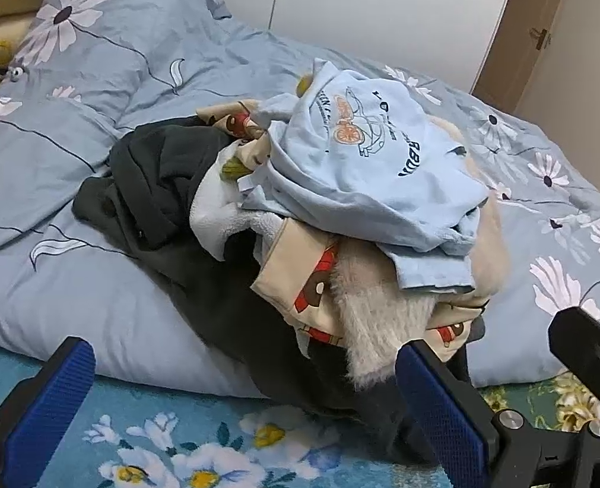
pixel (488, 334) depth (inches) = 16
nearest to cam (pixel (37, 7)|pixel (26, 377)) = pixel (26, 377)
further back: pixel (235, 45) or pixel (282, 417) = pixel (235, 45)
measured depth of pixel (370, 247) (inches) = 10
